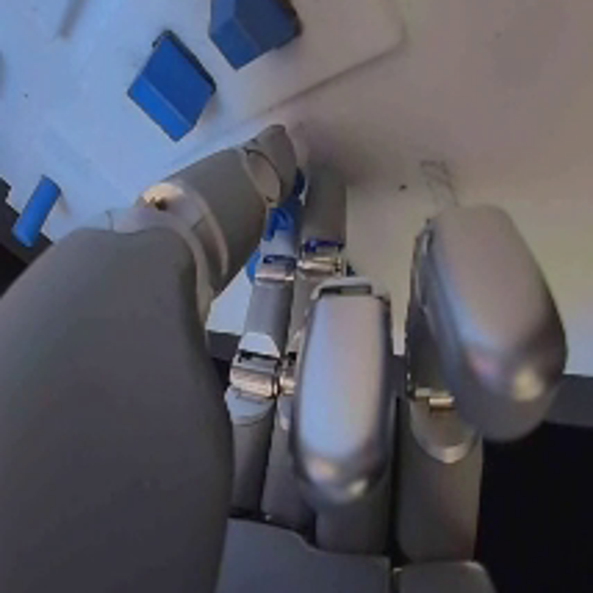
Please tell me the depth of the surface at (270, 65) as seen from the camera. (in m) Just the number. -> 0.101
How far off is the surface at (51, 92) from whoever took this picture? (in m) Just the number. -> 0.138
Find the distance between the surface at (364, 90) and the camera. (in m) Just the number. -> 0.105
